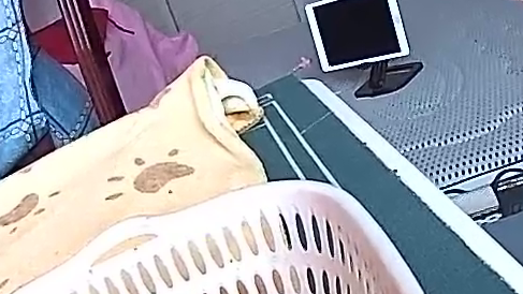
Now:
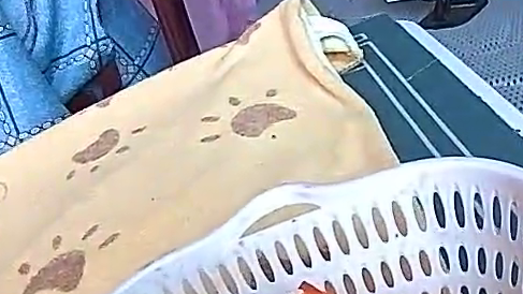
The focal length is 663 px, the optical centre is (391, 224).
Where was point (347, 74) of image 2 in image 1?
[246, 132]
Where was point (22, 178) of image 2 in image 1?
out of view
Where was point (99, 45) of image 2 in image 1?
[33, 119]
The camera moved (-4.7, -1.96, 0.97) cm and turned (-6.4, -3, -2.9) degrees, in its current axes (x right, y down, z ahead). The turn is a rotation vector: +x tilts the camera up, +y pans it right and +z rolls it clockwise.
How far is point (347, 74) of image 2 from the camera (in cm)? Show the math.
Same point in image 1: (246, 132)
Lens distortion: small
With the camera's turn undone = (246, 132) rotated by (6.4, 3, 2.9) degrees = (286, 50)
Parallax in x = 286 − 347 = -61 px
Pixels from centre = 286 − 391 = -105 px
Depth = (focal length × move right − pixels from centre × move ahead) ÷ parallax = (663 × (-4.7) − (-105) × 0.97) ÷ (-61) = (-3116.1 − (-101.85)) ÷ (-61) = -3014.25 ÷ (-61) = 49.4 cm
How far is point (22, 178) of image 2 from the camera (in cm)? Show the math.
Same point in image 1: out of view, so can't triangulate
Estimated depth ≈ 48.7 cm
